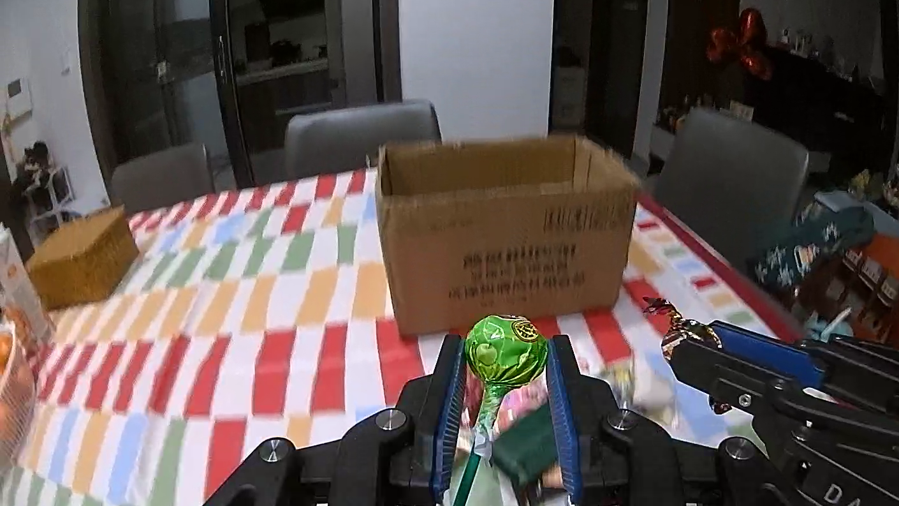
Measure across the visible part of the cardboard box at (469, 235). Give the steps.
Physical size: about 22.5 cm
Edges: (380, 240), (632, 227)
Apparent size = sqrt((632 - 380)^2 + (240 - 227)^2) = 252 px
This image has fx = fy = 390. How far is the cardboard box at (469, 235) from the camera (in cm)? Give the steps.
Distance = focal length * physical size / apparent size = 390 * 22.5 / 252 = 34.8 cm
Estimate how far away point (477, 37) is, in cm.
132.4
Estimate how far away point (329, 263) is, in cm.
47.7
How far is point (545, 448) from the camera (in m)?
0.252
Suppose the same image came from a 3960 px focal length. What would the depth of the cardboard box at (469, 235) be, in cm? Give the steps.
Distance = focal length * physical size / apparent size = 3960 * 22.5 / 252 = 353.6 cm
